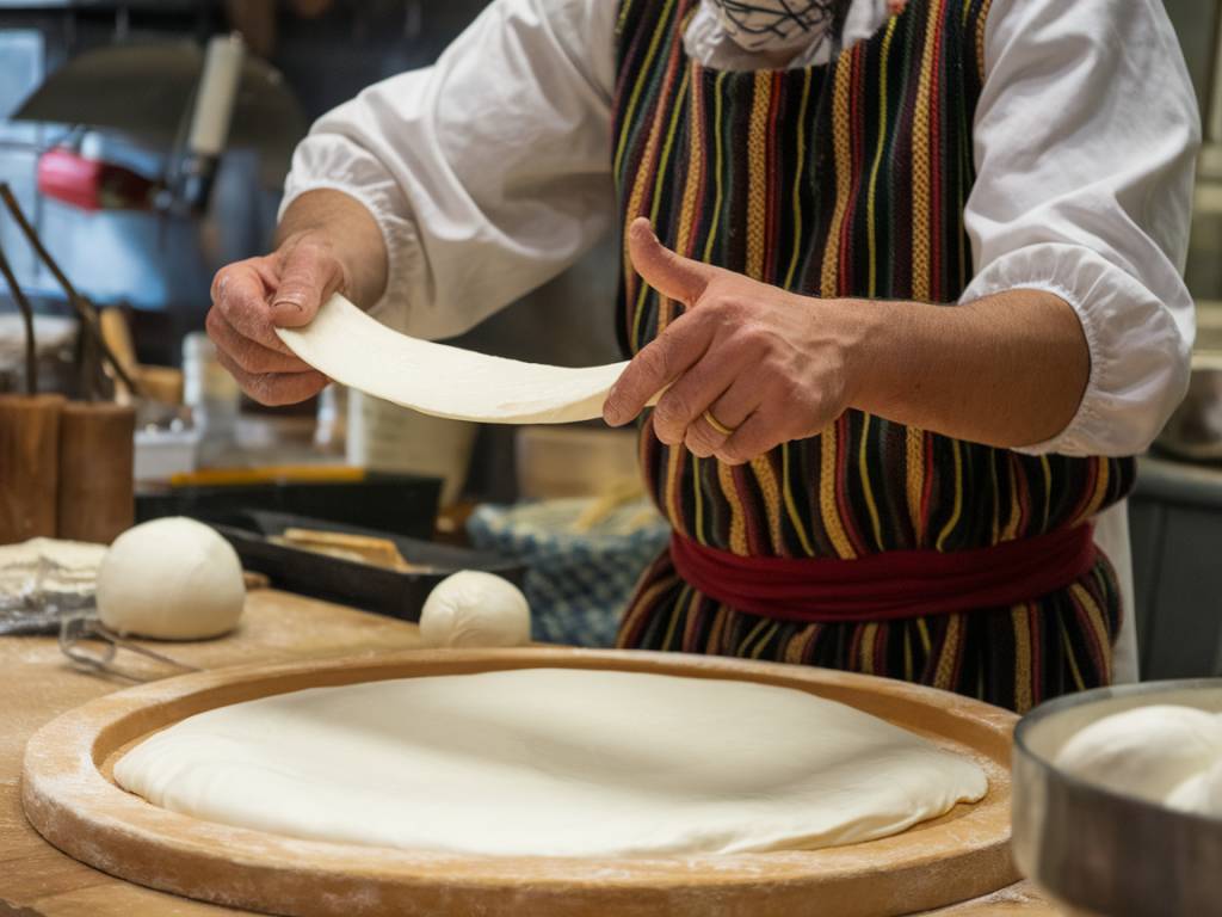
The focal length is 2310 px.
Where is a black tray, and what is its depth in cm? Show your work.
Pixel: (349, 571)
Opposite edges: (195, 515), (519, 583)
Apparent size = √((519 − 195)² + (583 − 515)²) = 331 px
True size ≈ 26.8 cm
Distance = focal length × true size / apparent size = 2310 × 26.8 / 331 = 187.0 cm
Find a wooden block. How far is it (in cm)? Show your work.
Pixel: (96, 471)
Opposite edges: (92, 541), (99, 402)
Apparent size = √((99 − 92)² + (541 − 402)²) = 139 px
True size ≈ 11.4 cm
Distance = focal length × true size / apparent size = 2310 × 11.4 / 139 = 189.5 cm
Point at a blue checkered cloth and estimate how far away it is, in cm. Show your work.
Pixel: (574, 562)
Opposite edges: (467, 528), (635, 582)
Apparent size = √((635 − 467)² + (582 − 528)²) = 176 px
True size ≈ 18.5 cm
Distance = focal length × true size / apparent size = 2310 × 18.5 / 176 = 242.8 cm
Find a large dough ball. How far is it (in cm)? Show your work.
Pixel: (170, 580)
Opposite edges: (98, 580), (244, 583)
Apparent size = √((244 − 98)² + (583 − 580)²) = 146 px
True size ≈ 10.5 cm
Distance = focal length × true size / apparent size = 2310 × 10.5 / 146 = 166.1 cm
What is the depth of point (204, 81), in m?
2.96
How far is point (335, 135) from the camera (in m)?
1.75
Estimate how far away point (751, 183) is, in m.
1.59
